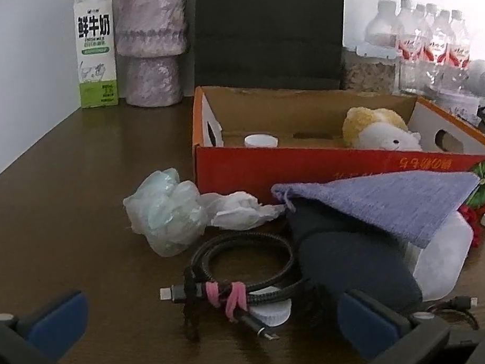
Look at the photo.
(1) Should the camera pan left to bring the purple cloth at x=405, y=203 to the centre of the shot?
(A) yes
(B) no
Solution: B
(2) Right or left: which direction should I push the purple cloth at x=405, y=203 to close its gap with the photo's centre line?
(A) left
(B) right
Solution: A
